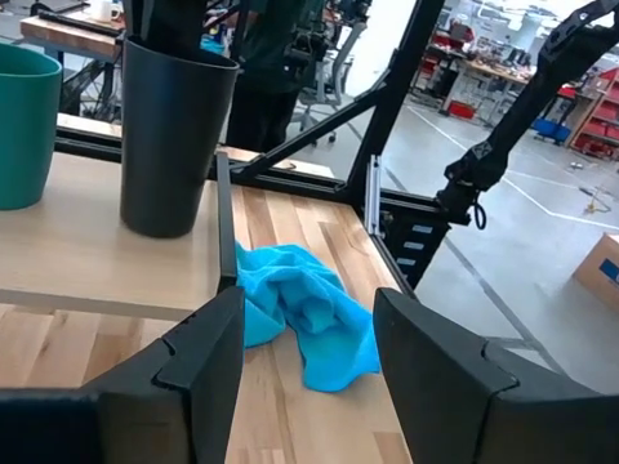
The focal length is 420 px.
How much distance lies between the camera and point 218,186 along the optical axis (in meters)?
0.378

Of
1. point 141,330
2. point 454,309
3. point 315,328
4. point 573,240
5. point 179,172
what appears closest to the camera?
point 179,172

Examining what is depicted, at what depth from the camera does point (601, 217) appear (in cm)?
455.8

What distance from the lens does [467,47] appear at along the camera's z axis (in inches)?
222.91

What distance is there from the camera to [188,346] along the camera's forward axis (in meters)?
0.071

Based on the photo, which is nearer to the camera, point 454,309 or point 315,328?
point 315,328

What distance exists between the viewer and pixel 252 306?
43.8cm

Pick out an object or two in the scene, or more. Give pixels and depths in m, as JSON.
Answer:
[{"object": "shelf board", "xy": [44, 264], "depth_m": 0.253}]

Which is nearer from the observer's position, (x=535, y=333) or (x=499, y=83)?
(x=535, y=333)

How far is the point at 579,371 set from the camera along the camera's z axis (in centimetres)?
208.2

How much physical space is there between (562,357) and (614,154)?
528.9 centimetres

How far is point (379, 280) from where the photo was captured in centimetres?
64.8

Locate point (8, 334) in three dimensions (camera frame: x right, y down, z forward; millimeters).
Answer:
(-272, 93, 354)

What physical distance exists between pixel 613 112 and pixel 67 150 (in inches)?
279.81

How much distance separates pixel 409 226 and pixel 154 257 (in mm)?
685

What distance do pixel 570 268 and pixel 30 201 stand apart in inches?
138.90

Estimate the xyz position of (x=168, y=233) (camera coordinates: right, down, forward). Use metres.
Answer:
(-0.110, 0.001, 0.316)

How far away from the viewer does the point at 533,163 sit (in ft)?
18.062
